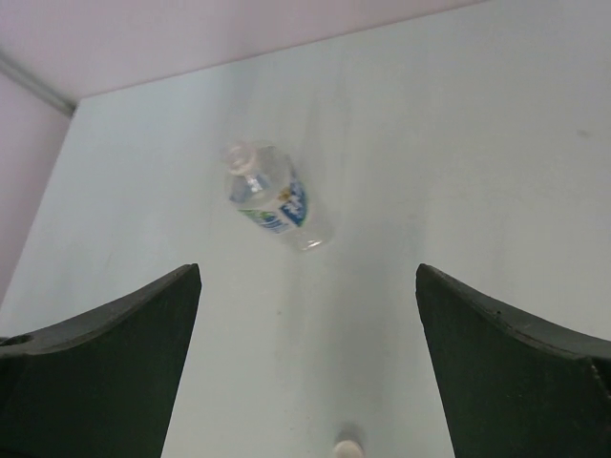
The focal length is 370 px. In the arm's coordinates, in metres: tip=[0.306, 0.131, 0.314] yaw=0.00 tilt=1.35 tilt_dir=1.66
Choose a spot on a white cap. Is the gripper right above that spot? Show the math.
White cap: pixel (239, 156)
Where the gripper would land: (418, 357)
Offset right in the image ≈ -0.111 m
Offset up in the image ≈ 0.159 m
Image right, in the arm's axes = (cos(yaw), sin(yaw)) = (cos(0.00), sin(0.00)) = (1.000, 0.000)
Image up, in the arm's axes = (-sin(yaw), cos(yaw)) = (0.000, 1.000)
Move = offset right × image right + offset up × image up = -0.111 × (1.000, 0.000) + 0.159 × (0.000, 1.000) = (-0.111, 0.159) m
New position = tip + move = (0.306, 0.131) + (-0.111, 0.159) = (0.195, 0.290) m
Distance to move = √((-0.111)² + 0.159²) = 0.194 m
Lined up (within 0.02 m)? 0.194 ≥ 0.02, so no
